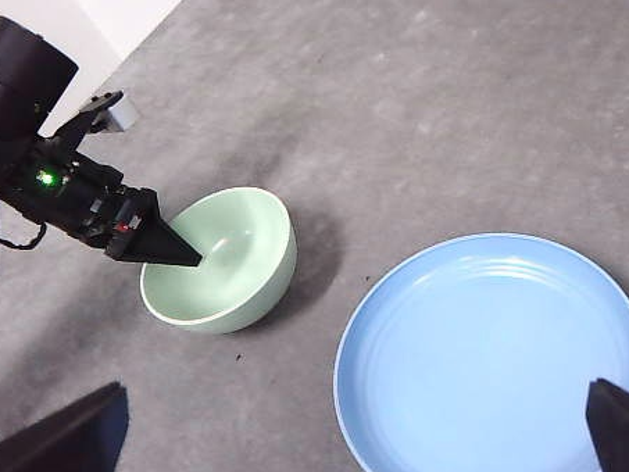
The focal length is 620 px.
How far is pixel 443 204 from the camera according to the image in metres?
0.52

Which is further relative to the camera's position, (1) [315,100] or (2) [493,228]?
(1) [315,100]

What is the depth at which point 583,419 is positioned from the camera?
36.5cm

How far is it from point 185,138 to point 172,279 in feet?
0.76

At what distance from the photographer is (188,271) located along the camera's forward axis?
567mm

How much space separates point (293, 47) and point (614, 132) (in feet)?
1.32

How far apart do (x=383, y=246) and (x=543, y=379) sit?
0.569 feet

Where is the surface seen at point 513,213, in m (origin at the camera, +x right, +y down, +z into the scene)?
(0.155, -0.018, 0.481)

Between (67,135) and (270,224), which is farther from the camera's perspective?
(270,224)

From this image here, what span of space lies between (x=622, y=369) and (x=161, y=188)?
495 millimetres

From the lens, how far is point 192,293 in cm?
56.0

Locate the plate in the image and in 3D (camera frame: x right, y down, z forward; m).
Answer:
(492, 369), at (0.118, 0.089, 0.407)

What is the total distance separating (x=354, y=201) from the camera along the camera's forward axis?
0.56 metres

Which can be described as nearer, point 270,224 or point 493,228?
point 493,228

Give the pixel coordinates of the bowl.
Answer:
(228,260)

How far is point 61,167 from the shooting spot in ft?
1.54

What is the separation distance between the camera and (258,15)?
83.8cm

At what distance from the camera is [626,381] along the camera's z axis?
0.36 m

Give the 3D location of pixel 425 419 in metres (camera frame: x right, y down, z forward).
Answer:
(0.073, 0.121, 0.404)
